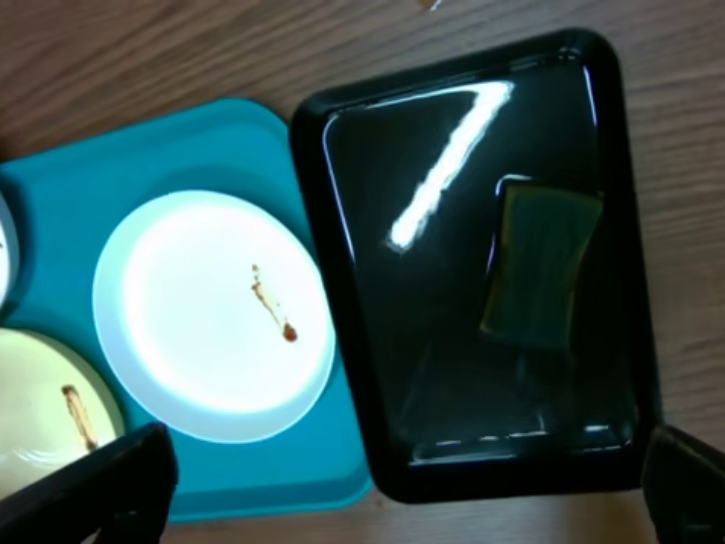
Say the depth of the spot at (x=724, y=432). No need to be exact.
30 cm
what is the distance from camera to the spot at (x=215, y=63) minus the distance to the spot at (x=652, y=453)
No need to be exact.
25 cm
Give me the depth of the spot at (x=61, y=221). No need to be exact.
40 cm
How far away from the viewer does the spot at (x=575, y=20) sit? No need to be exact.
28 cm
In this picture, how far from the camera is the spot at (x=491, y=447)? No need to be exact.
34 cm
